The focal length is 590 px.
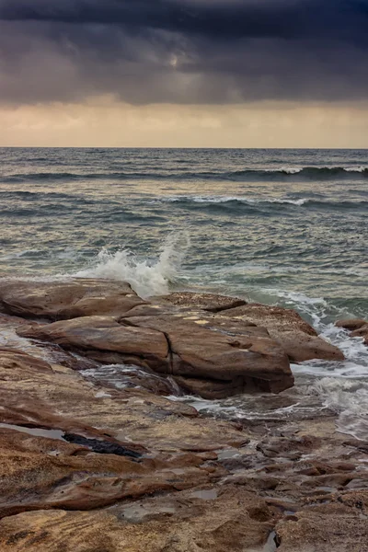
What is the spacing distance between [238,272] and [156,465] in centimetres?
1197

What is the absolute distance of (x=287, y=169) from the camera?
5819cm

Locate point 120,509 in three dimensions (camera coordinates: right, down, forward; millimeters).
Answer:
(-448, 1659, 4215)

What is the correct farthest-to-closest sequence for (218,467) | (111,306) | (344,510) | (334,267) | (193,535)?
(334,267)
(111,306)
(218,467)
(344,510)
(193,535)

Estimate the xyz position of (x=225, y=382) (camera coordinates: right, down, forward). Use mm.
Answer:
(590, 1497, 8352)

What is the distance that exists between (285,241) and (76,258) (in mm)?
8091

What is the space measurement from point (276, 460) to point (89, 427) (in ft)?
6.23

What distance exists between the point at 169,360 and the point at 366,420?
2809mm

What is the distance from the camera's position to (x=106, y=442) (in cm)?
556

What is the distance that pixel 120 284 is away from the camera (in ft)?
39.8

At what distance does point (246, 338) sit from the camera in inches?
356

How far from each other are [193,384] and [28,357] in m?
2.29

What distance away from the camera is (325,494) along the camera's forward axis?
5.04 meters

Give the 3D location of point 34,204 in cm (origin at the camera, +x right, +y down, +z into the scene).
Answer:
(-802, -383, 3180)

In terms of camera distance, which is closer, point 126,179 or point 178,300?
point 178,300

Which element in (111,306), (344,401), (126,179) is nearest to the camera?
(344,401)

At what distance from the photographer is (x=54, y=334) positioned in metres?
9.18

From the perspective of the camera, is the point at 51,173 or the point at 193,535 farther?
the point at 51,173

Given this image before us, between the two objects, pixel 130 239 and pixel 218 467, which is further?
pixel 130 239

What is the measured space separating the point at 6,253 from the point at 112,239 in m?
4.24

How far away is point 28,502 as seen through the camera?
4152 millimetres

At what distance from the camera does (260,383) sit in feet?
27.8

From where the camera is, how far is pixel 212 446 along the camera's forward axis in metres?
5.94
